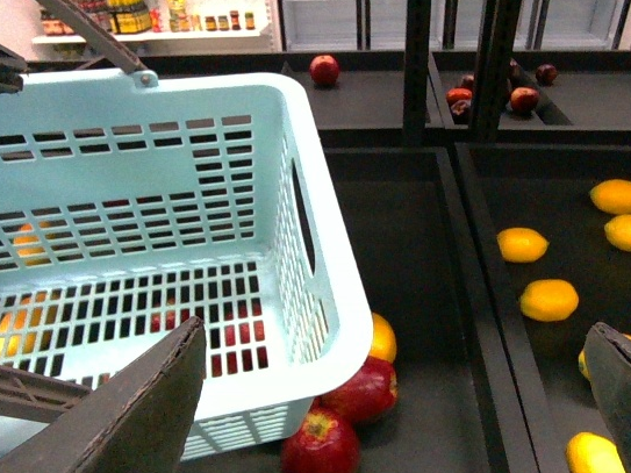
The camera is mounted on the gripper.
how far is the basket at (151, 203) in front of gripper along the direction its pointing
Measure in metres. 0.31 m.
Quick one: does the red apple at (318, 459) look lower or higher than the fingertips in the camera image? Lower.
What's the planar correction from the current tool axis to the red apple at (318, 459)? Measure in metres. 0.04 m to the left, 0.32 m down.
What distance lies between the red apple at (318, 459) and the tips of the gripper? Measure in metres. 0.37 m.
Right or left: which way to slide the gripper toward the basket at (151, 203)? Left.
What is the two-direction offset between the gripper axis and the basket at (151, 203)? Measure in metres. 0.20 m to the left, 0.12 m down.
